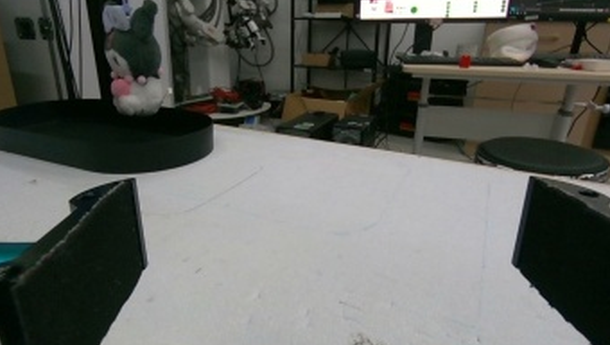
Estimate the camera's range to the surface at 528,27. [feet] Tell me briefly.
=> Around 5 ft.
Guess how far the surface at 243,121 is from the lens. [feet] Tell me briefly.
=> Approximately 10 ft.
If I'm looking through this camera, how far away is the surface at 411,209? [feet] Tell me briefly.
=> 1 ft.
